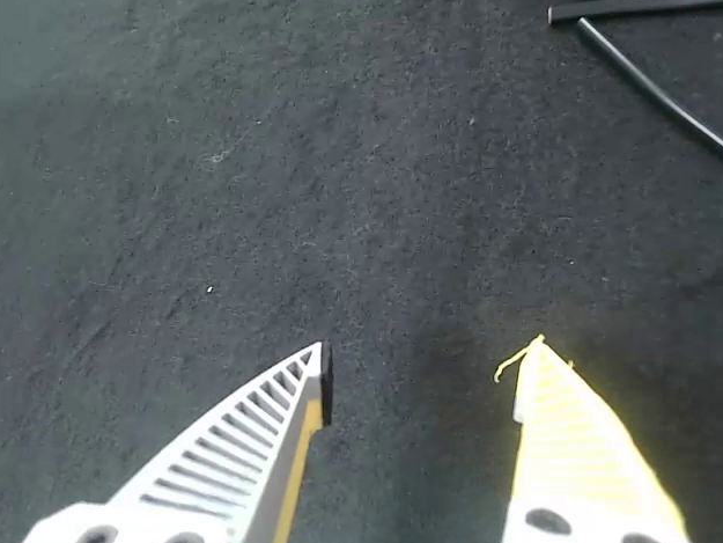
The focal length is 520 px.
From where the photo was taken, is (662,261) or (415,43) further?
(415,43)

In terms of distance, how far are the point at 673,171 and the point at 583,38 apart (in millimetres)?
52

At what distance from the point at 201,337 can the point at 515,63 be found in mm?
140

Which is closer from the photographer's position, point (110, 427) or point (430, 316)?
point (430, 316)

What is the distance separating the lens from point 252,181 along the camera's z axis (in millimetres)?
192

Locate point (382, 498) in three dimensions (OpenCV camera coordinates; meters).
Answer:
(0.006, 0.065, 0.151)

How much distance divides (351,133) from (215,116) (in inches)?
2.30

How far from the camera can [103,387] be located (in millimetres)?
189

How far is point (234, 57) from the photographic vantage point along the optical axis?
0.688ft

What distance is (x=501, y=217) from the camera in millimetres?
162

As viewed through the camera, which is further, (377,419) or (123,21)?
(123,21)

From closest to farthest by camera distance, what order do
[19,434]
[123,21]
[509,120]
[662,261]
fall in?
[662,261]
[509,120]
[19,434]
[123,21]

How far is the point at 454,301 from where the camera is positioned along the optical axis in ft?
0.522

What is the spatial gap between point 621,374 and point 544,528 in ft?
0.259

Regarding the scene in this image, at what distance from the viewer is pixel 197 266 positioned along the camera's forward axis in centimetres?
19.0

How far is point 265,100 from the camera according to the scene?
20.0 centimetres

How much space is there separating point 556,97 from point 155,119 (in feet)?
0.502

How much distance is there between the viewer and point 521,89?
0.170m

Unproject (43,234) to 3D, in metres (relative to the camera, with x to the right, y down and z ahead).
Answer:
(-0.132, -0.015, 0.216)

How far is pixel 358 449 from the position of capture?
0.157 m

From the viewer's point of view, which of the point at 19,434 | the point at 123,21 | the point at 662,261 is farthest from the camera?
the point at 123,21

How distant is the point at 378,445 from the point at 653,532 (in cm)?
9.1

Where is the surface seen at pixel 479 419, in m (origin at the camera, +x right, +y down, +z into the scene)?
(0.033, 0.042, 0.149)
